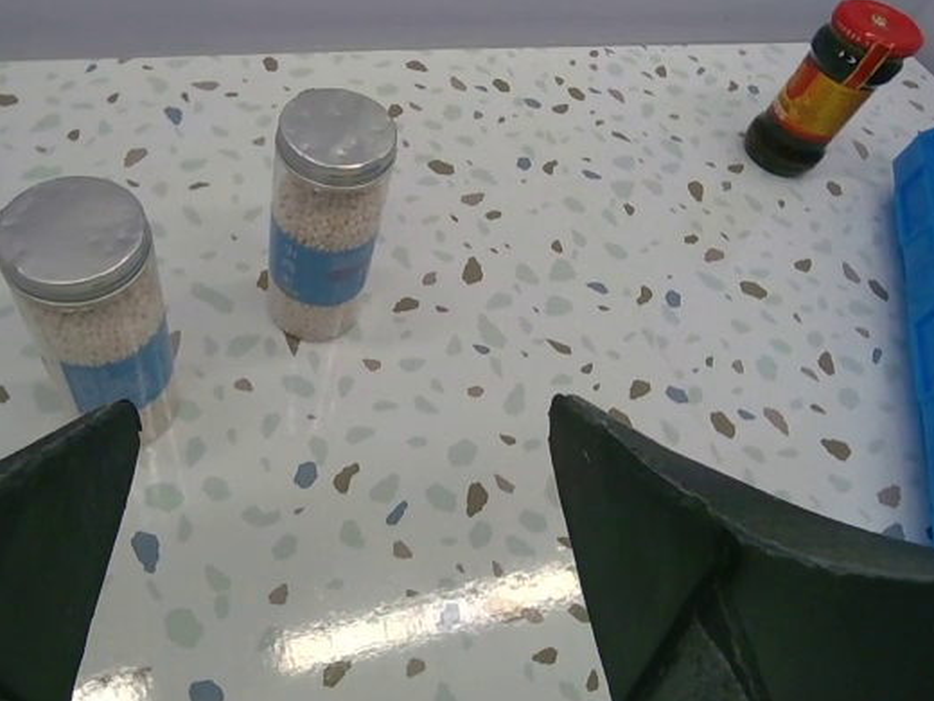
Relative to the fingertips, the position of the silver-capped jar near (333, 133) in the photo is higher.
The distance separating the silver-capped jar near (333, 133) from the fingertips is 20.8 centimeters.
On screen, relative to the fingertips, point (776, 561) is lower.
